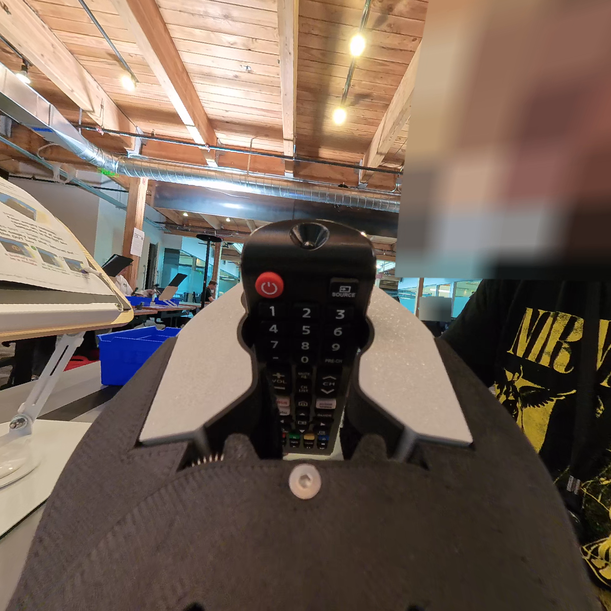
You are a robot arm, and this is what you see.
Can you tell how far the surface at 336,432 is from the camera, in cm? about 13.5 cm
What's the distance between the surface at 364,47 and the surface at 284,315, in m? about 3.402 m
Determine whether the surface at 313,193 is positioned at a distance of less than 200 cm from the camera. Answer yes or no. no
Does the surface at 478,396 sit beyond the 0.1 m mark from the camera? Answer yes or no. no
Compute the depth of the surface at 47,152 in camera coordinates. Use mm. about 4056 mm
